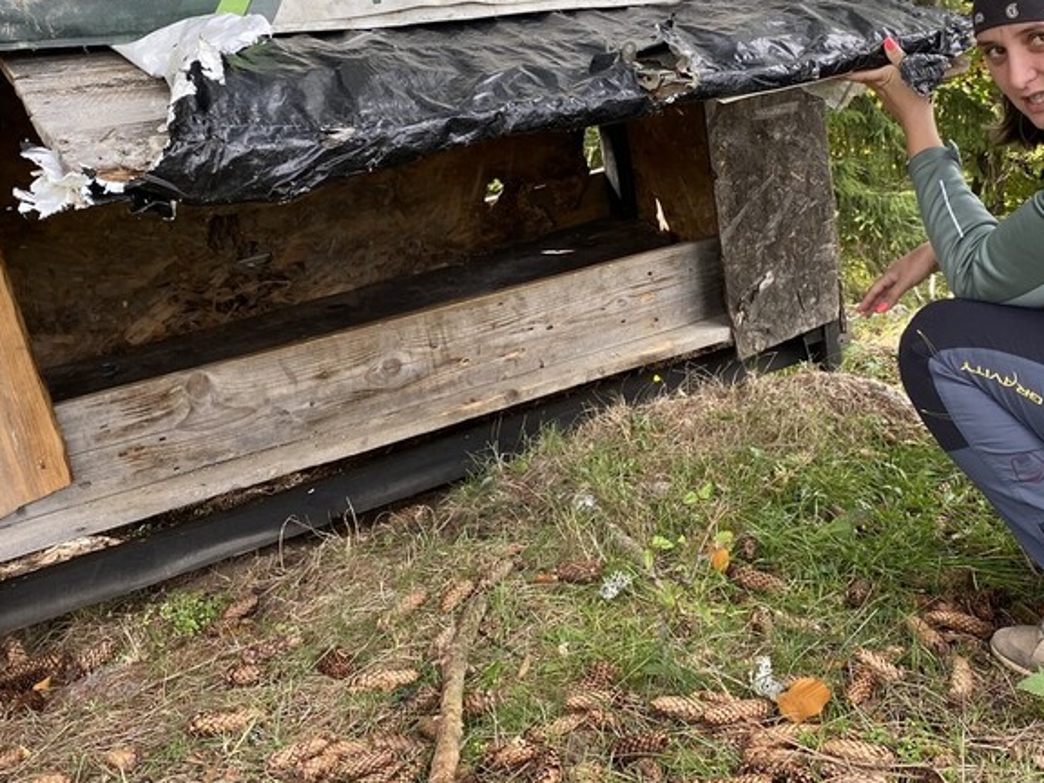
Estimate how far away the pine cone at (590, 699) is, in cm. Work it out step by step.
Edges: (566, 697), (615, 700)
Real size ~ 12.7 cm
Size in the image = sqrt((615 - 566)**2 + (700 - 697)**2) = 49 px
Focal length ~ 1070 px
Depth = focal length * real size / size in the image = 1070 * 12.7 / 49 = 277.3 cm
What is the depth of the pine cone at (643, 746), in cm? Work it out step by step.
Edges: (611, 751), (668, 739)
Real size ~ 14.2 cm
Size in the image = sqrt((668 - 611)**2 + (751 - 739)**2) = 58 px
Depth = focal length * real size / size in the image = 1070 * 14.2 / 58 = 262.0 cm
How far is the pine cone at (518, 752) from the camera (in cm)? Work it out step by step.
Edges: (489, 763), (540, 742)
Real size ~ 13.3 cm
Size in the image = sqrt((540 - 489)**2 + (763 - 742)**2) = 55 px
Depth = focal length * real size / size in the image = 1070 * 13.3 / 55 = 258.7 cm
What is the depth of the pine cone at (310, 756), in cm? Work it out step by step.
Edges: (271, 772), (336, 739)
Real size ~ 18.4 cm
Size in the image = sqrt((336 - 271)**2 + (772 - 739)**2) = 73 px
Depth = focal length * real size / size in the image = 1070 * 18.4 / 73 = 269.7 cm
